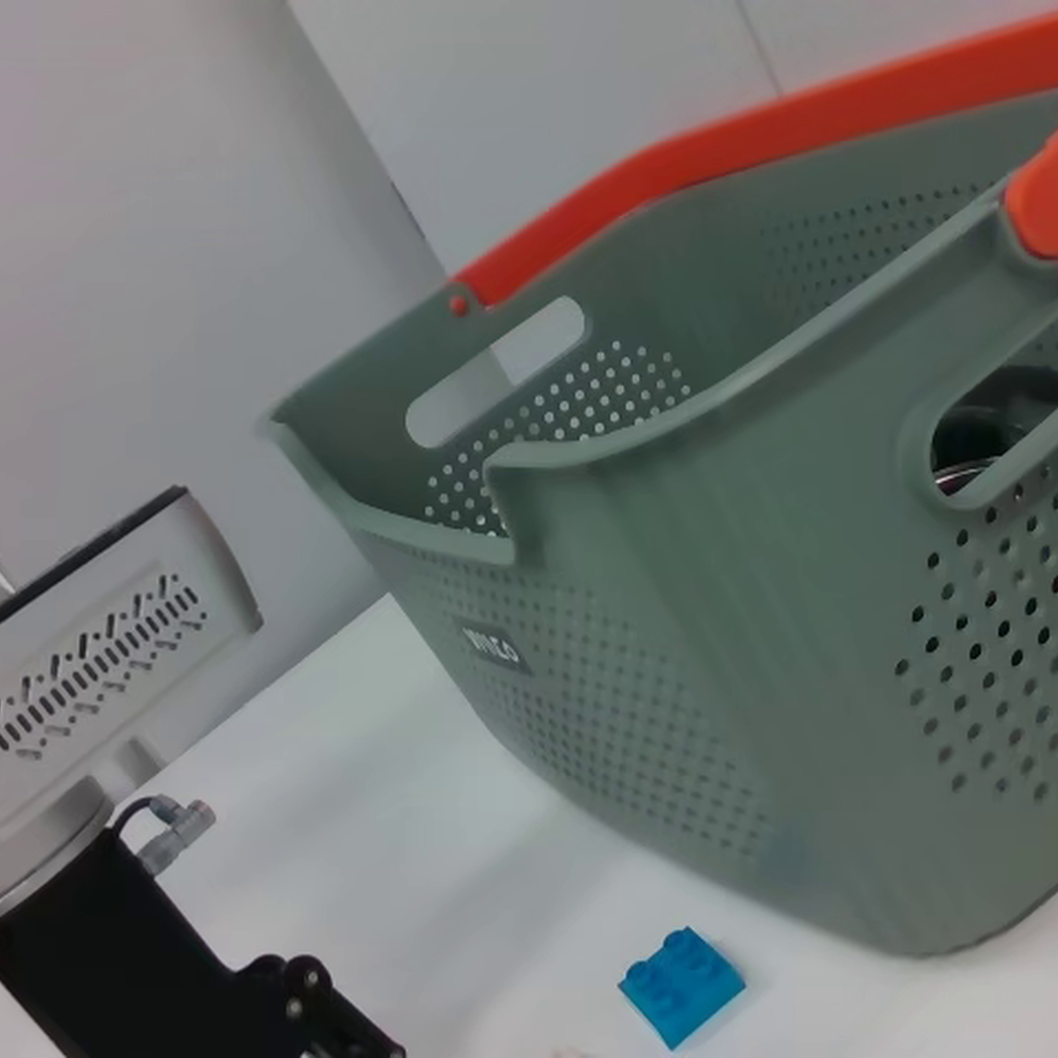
- Out of the grey-green storage bin and the blue block, which one is the farther away?
- The blue block sits farther back.
- I'm about to grab the blue block. How wide is it in cm?
- I'd say 3.1 cm.
